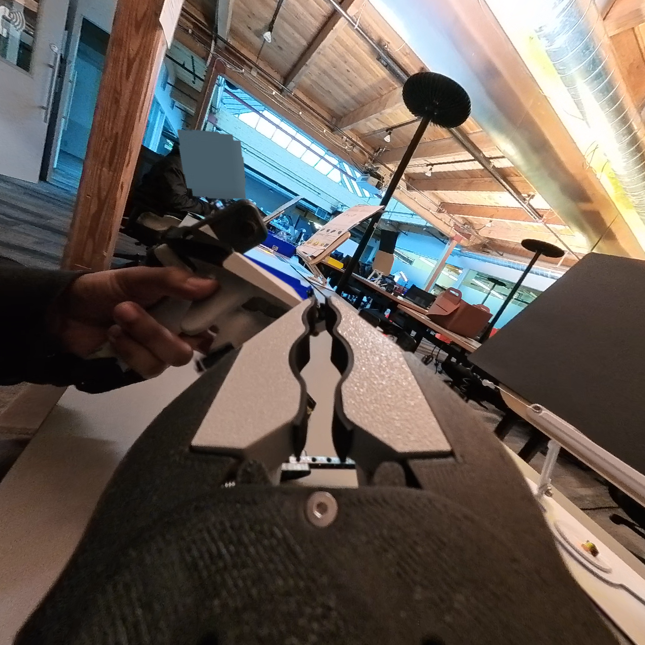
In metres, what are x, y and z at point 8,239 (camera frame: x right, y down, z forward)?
(-2.233, -0.593, 1.922)

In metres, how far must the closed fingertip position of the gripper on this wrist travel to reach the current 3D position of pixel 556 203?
4.454

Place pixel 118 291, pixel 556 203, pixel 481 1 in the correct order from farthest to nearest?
pixel 556 203
pixel 481 1
pixel 118 291

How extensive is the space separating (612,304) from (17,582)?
25.79 inches

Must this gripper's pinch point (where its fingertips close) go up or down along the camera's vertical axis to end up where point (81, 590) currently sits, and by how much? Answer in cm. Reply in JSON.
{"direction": "down", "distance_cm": 5.7}

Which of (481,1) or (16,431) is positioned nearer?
(16,431)

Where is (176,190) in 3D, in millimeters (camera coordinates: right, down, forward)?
(-948, -855, 1758)

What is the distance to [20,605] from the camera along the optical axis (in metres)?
0.126

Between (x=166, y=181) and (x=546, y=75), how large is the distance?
3.023 metres

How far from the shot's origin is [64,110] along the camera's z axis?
3.631m

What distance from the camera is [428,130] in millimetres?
4748

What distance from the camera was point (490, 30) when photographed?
2.073 metres

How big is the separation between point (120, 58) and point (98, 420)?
1857 mm

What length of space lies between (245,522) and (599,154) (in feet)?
13.258

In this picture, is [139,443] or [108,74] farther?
[108,74]

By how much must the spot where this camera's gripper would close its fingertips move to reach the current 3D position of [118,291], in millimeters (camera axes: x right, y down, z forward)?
(-141, -7, 35)

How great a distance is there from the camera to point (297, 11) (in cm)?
355.5

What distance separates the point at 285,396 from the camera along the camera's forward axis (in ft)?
0.253

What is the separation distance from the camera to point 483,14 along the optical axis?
78.98 inches

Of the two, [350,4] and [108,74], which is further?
[350,4]

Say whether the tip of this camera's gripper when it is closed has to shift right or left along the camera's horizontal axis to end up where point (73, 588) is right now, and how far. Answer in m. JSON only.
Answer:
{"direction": "left", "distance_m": 0.040}

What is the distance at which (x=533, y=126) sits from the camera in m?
2.611

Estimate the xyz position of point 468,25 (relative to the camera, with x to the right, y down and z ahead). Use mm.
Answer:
(1077, -2201, 2002)

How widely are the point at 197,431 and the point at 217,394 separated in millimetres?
12

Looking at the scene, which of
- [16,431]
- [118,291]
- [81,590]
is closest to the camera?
[81,590]

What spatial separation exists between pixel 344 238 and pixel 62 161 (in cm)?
541.8

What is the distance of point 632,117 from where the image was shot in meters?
2.066
